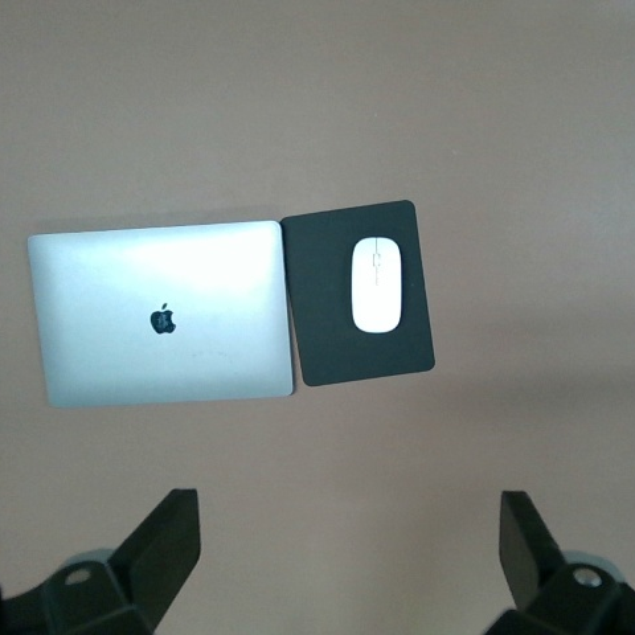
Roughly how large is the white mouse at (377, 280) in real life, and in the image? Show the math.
Physical size ≈ 11.3 cm
Endpoints: (377, 237), (377, 332)
Apparent size = 332 - 237 = 95 px
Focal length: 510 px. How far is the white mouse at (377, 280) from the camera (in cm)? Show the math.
Depth = focal length * physical size / apparent size = 510 * 11.3 / 95 = 60.7 cm
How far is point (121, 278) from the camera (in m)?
0.61
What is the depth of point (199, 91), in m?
0.60
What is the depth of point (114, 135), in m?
0.60
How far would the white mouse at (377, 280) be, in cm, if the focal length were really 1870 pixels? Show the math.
Depth = focal length * physical size / apparent size = 1870 * 11.3 / 95 = 222.4 cm
